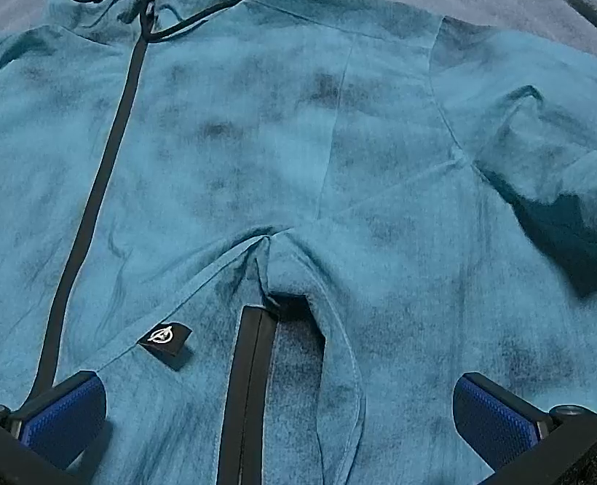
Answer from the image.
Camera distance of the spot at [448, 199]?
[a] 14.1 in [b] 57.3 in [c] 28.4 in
a
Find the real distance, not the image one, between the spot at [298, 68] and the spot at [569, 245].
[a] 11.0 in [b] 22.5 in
a
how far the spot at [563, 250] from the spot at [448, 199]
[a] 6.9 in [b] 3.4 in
b
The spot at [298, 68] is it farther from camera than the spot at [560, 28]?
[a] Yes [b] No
b
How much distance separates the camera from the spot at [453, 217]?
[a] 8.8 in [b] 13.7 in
b
